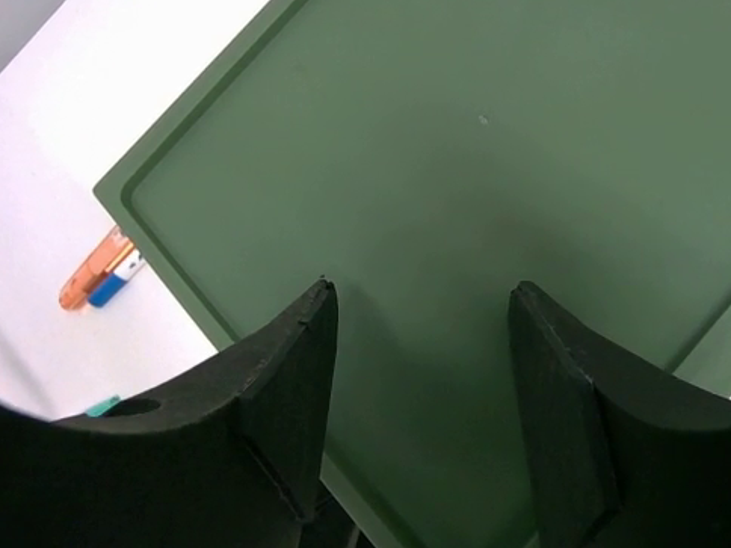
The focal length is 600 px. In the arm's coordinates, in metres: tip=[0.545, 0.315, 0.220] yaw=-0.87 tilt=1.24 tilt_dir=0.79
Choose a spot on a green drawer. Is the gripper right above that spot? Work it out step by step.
Green drawer: at (571, 65)
Spot straight below the gripper: (432, 302)
Gap right in the image ≈ 0.042 m
Gap up in the image ≈ 0.064 m
Image right, in the arm's axes = (cos(yaw), sin(yaw)) = (cos(-0.87), sin(-0.87)) = (0.645, -0.764)
Image up, in the arm's axes = (-sin(yaw), cos(yaw)) = (0.764, 0.645)
Move = gap right * image right + gap up * image up = 0.042 * (0.645, -0.764) + 0.064 * (0.764, 0.645) = (0.076, 0.009) m
Goal = tip + move = (0.545, 0.315) + (0.076, 0.009) = (0.621, 0.324) m
Length of the move = sqrt(0.076^2 + 0.009^2) = 0.077 m
Lined up (within 0.02 m)? 0.077 >= 0.02, so no
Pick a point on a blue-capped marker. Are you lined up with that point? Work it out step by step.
Blue-capped marker: at (126, 269)
Spot straight below the gripper: (432, 302)
Gap right in the image ≈ -0.295 m
Gap up in the image ≈ 0.087 m
Image right, in the arm's axes = (cos(yaw), sin(yaw)) = (cos(-0.87), sin(-0.87)) = (0.645, -0.764)
Image up, in the arm's axes = (-sin(yaw), cos(yaw)) = (0.764, 0.645)
Move = gap right * image right + gap up * image up = -0.295 * (0.645, -0.764) + 0.087 * (0.764, 0.645) = (-0.124, 0.281) m
Goal = tip + move = (0.545, 0.315) + (-0.124, 0.281) = (0.421, 0.596) m
Length of the move = sqrt((-0.124)^2 + 0.281^2) = 0.307 m
Lined up (within 0.02 m)? 0.307 >= 0.02, so no
